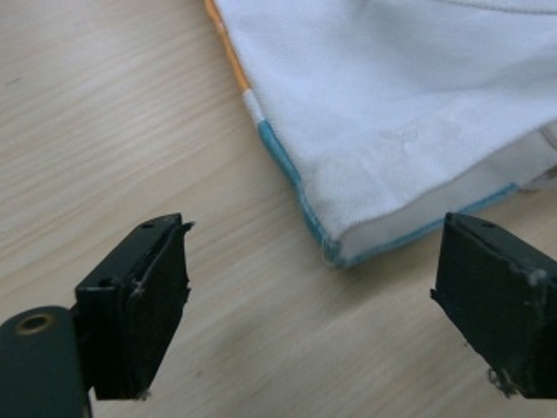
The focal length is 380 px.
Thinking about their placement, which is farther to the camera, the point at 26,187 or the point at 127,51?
the point at 127,51

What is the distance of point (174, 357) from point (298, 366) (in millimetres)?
39

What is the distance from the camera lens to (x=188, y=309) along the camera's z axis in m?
0.127

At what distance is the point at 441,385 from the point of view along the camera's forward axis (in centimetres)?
10.6

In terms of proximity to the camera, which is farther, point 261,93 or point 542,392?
point 261,93

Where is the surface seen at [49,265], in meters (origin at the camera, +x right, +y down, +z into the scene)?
(-0.086, 0.021, 0.143)

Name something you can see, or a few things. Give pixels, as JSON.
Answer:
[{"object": "white tote bag", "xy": [436, 112]}]

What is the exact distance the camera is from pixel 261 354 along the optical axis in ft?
0.383

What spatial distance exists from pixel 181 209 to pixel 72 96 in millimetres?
107

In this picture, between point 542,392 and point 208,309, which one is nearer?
point 542,392

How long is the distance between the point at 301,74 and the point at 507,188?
0.096m

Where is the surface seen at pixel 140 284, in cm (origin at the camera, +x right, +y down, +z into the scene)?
(-2.6, 1.4, 7.1)

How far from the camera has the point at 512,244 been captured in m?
0.077

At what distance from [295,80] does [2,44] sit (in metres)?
0.205

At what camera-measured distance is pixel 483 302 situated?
3.09 inches

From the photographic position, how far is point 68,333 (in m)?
0.061

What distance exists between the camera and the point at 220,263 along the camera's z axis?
136 mm

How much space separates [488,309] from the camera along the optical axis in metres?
0.077
